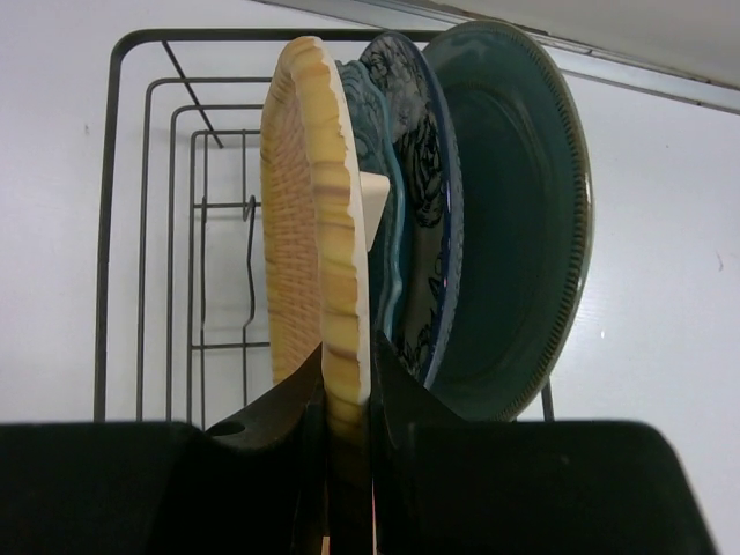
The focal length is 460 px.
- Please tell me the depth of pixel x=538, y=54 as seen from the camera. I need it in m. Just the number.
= 0.185
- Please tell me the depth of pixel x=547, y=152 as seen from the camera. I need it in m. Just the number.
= 0.179
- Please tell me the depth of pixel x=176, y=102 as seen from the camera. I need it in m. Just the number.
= 0.390
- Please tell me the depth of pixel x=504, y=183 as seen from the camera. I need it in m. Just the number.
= 0.204
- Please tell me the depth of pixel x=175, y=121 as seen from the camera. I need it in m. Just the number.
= 0.386
